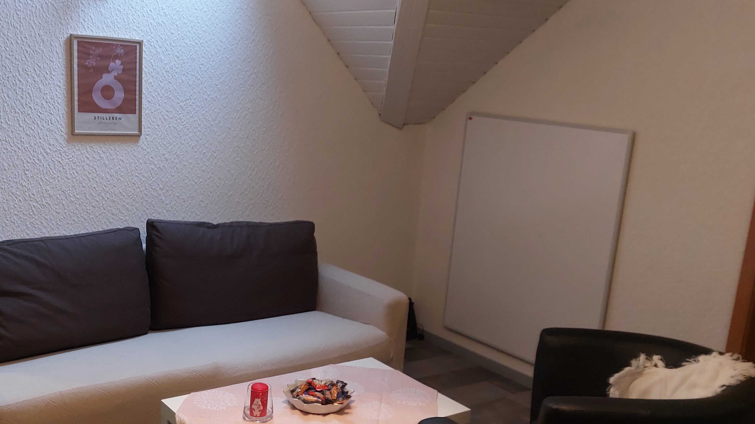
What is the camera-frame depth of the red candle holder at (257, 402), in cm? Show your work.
Edge pixels: (257, 381), (257, 422)
True size parallel to the image plane ~ 13.0 cm
Size in the image = 422 - 381 = 41 px
Focal length ~ 780 px
Distance from the camera = focal length * true size / size in the image = 780 * 13.0 / 41 = 247.3 cm
